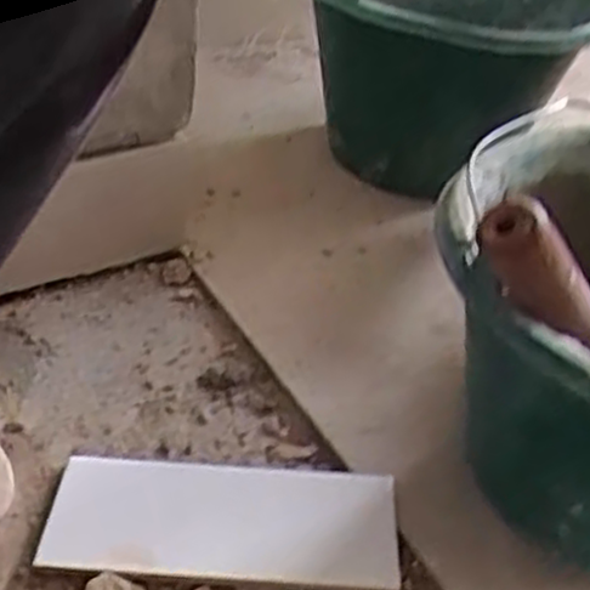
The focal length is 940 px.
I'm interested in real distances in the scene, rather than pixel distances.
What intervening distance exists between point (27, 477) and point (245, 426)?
14.1 cm

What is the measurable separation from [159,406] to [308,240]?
0.677 ft

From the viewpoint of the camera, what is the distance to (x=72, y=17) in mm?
328

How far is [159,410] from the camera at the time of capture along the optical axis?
0.61 metres

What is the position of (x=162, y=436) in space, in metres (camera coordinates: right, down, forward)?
(-0.085, 0.090, 0.594)

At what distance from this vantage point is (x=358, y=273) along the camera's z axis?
2.370 ft

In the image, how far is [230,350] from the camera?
657mm

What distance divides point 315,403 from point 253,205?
8.77 inches

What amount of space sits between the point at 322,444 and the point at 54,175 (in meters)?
0.27

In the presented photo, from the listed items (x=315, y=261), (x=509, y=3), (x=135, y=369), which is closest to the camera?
(x=135, y=369)

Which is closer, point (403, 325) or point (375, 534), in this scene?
point (375, 534)

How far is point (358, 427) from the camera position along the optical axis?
1.967 ft

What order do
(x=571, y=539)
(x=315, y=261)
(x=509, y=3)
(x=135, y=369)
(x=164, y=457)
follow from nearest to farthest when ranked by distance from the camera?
1. (x=571, y=539)
2. (x=164, y=457)
3. (x=135, y=369)
4. (x=315, y=261)
5. (x=509, y=3)

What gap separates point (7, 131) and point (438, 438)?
334 millimetres

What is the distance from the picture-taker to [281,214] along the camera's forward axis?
776mm

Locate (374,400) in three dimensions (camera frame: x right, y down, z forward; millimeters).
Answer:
(52, 69, 620)

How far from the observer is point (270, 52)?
1.00m

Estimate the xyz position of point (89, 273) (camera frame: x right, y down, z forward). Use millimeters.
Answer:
(-153, -16, 696)

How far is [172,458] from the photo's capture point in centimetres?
58.3

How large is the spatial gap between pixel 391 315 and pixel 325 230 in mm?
116

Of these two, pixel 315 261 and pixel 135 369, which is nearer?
pixel 135 369

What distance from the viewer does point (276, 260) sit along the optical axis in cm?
73.3

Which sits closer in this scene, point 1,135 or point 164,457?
point 1,135
